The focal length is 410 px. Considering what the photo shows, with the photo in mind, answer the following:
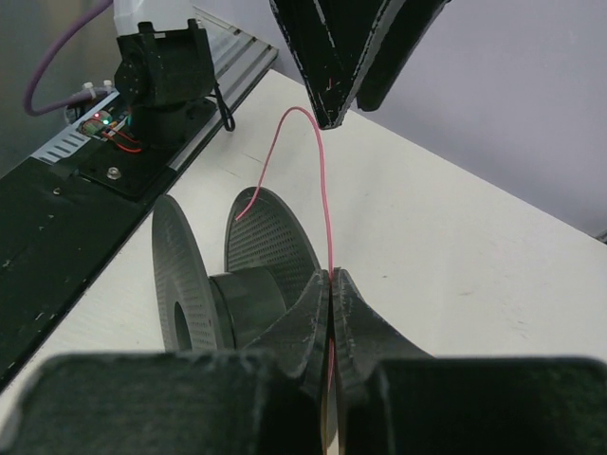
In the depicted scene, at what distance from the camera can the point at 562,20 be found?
0.545m

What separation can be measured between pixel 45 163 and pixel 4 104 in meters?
0.097

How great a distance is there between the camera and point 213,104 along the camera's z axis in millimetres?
576

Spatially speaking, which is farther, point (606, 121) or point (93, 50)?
point (606, 121)

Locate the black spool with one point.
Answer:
(218, 294)

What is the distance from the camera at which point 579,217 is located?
0.746 m

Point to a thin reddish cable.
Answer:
[322,189]

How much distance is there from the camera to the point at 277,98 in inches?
25.19

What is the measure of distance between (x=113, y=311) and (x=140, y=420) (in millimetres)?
390

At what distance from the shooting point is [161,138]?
1.596ft

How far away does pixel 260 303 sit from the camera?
273 millimetres

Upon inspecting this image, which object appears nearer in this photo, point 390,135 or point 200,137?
point 200,137

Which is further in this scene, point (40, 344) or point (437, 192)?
point (437, 192)

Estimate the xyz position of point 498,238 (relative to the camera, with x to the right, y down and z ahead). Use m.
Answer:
(0.302, 0.017, 0.611)

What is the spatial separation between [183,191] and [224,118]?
13.0 cm

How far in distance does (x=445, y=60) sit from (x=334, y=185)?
0.922ft

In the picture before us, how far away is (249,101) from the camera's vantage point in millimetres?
613

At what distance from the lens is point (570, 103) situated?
615 millimetres

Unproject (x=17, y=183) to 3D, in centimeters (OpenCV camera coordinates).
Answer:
(-28.2, -4.4, 42.6)
